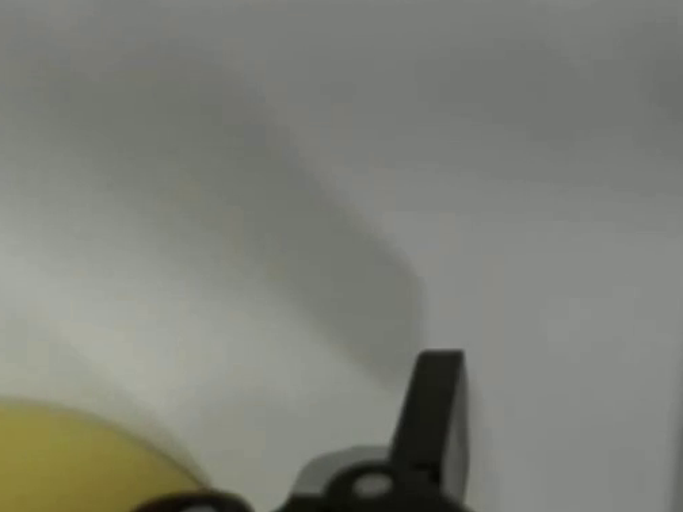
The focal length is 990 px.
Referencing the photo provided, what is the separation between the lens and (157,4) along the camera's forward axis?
0.16 meters

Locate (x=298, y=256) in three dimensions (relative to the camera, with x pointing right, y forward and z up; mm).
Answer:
(-6, 167, 0)

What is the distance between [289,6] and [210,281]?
0.05 metres

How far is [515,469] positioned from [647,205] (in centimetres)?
5.3

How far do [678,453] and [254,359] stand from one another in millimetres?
75

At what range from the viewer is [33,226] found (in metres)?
0.17

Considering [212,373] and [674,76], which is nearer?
[674,76]

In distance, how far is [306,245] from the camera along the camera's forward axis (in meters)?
0.17

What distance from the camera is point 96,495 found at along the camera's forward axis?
16.5cm

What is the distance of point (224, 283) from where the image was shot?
17.1 cm

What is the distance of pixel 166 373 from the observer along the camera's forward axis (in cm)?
17.8

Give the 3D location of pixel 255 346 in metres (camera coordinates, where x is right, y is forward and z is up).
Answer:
(-0.014, 0.173, -0.015)

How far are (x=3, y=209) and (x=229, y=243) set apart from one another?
0.04 meters

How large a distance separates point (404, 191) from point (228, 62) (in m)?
0.03

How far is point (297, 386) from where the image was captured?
17.5cm

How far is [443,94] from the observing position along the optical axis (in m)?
0.15

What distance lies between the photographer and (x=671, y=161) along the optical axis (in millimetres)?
152

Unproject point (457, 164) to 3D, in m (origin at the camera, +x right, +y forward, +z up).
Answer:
(0.018, 0.157, 0.015)

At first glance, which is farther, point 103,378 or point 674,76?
point 103,378
